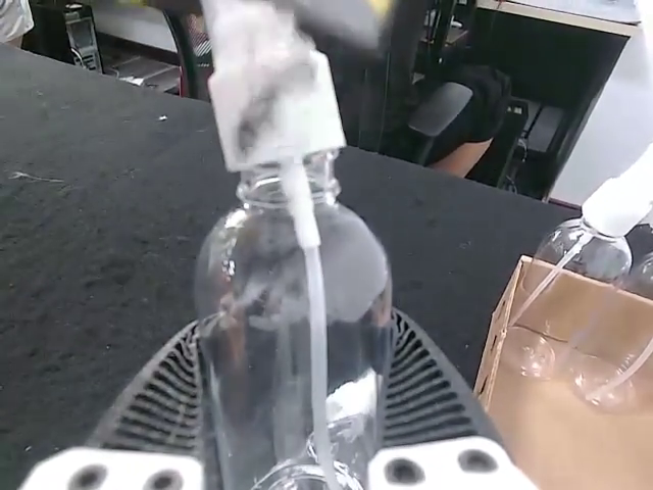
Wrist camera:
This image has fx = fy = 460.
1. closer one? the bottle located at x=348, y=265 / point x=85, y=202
Should be the bottle located at x=348, y=265.
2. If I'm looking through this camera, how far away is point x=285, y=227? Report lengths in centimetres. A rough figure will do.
Estimated at 10 cm.
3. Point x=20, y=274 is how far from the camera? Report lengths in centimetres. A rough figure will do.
About 34 cm from the camera.
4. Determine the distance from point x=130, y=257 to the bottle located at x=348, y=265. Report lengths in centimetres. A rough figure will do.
I get 30 cm.
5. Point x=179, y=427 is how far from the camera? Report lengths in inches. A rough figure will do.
It's 4 in away.
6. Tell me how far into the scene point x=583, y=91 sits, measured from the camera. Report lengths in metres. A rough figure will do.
About 1.44 m.
